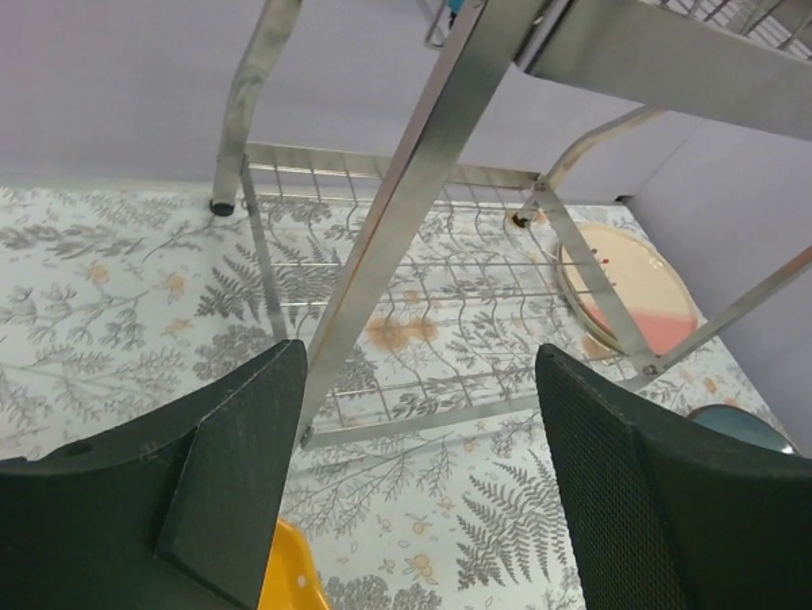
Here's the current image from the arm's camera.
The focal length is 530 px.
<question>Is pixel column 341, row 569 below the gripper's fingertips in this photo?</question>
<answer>Yes.</answer>
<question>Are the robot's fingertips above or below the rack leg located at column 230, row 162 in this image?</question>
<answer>Below.</answer>
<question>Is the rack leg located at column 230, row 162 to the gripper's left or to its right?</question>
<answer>Left.</answer>
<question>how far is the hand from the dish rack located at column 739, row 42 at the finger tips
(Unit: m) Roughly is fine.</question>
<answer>0.15 m.</answer>
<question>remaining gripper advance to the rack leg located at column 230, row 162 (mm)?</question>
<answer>304 mm.</answer>
